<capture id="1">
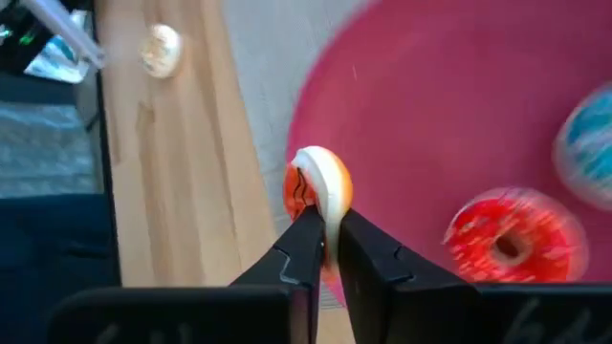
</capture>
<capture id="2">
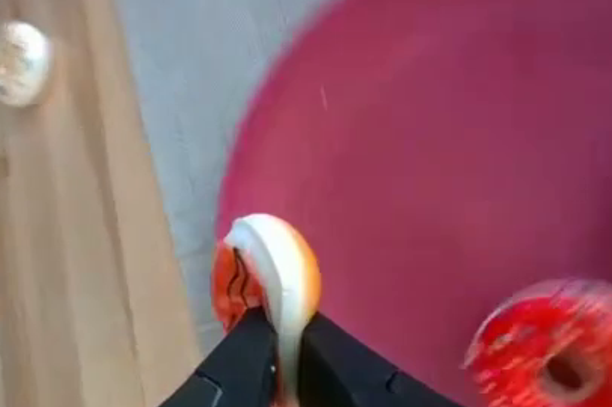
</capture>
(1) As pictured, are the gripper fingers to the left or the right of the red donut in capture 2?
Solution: Left.
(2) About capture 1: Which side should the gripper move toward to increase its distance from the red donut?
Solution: Left.
